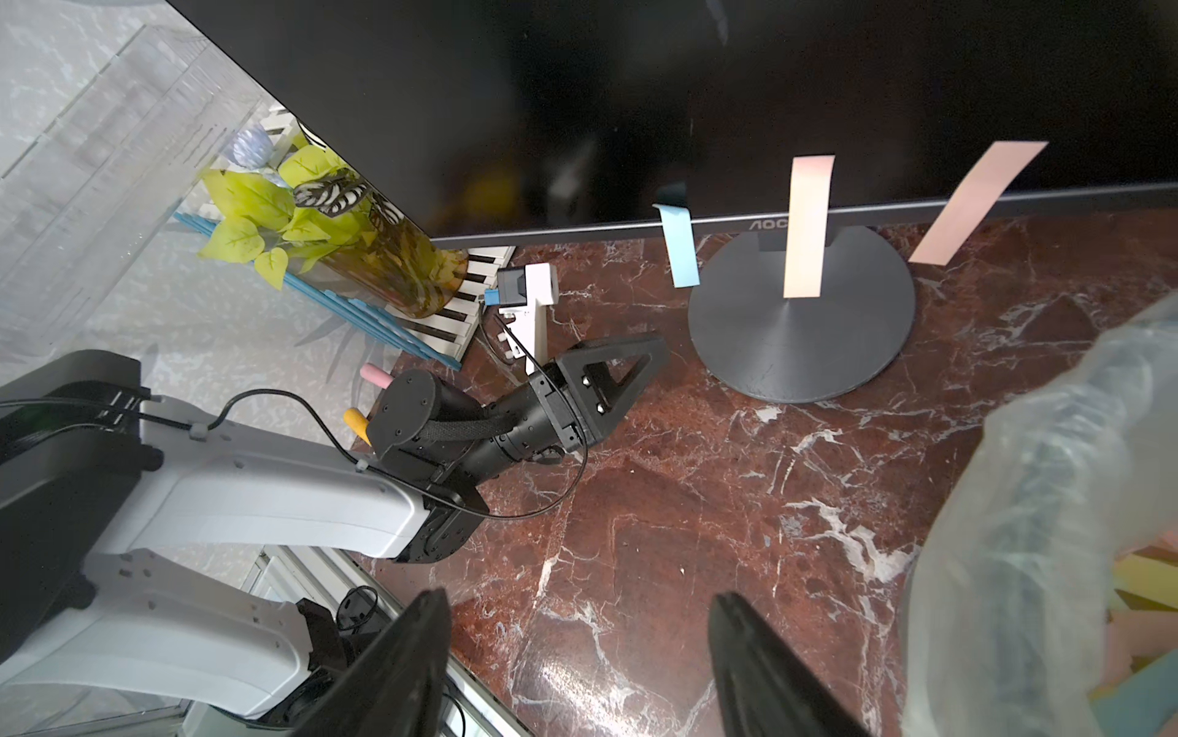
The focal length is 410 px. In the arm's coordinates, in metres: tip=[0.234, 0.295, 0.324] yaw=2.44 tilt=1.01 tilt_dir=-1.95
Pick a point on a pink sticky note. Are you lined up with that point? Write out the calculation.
Pink sticky note: at (1008, 157)
Going straight down, the gripper lands at: (749, 602)
Error right in the image ≈ 0.169 m
Error up in the image ≈ 0.175 m
Image right, in the arm's axes = (cos(yaw), sin(yaw)) = (cos(2.44), sin(2.44)) = (-0.764, 0.645)
Image up, in the arm's axes = (-sin(yaw), cos(yaw)) = (-0.645, -0.764)
Move = error right · image right + error up · image up = 0.169 · (-0.764, 0.645) + 0.175 · (-0.645, -0.764) = (-0.242, -0.025) m
New position = tip + move = (0.234, 0.295) + (-0.242, -0.025) = (-0.008, 0.270) m
Length of the move = √((-0.242)² + (-0.025)²) = 0.243 m
Lined up (within 0.02 m)? 0.243 ≥ 0.02, so no
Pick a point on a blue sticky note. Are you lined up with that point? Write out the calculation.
Blue sticky note: at (677, 216)
Going straight down, the gripper lands at: (749, 602)
Error right in the image ≈ 0.014 m (measured parallel to the ground, though from here the point appears left of the landing spot)
Error up in the image ≈ 0.220 m
Image right, in the arm's axes = (cos(yaw), sin(yaw)) = (cos(2.44), sin(2.44)) = (-0.764, 0.645)
Image up, in the arm's axes = (-sin(yaw), cos(yaw)) = (-0.645, -0.764)
Move = error right · image right + error up · image up = 0.014 · (-0.764, 0.645) + 0.220 · (-0.645, -0.764) = (-0.153, -0.159) m
New position = tip + move = (0.234, 0.295) + (-0.153, -0.159) = (0.081, 0.136) m
Length of the move = √((-0.153)² + (-0.159)²) = 0.221 m
Lined up (within 0.02 m)? 0.221 ≥ 0.02, so no
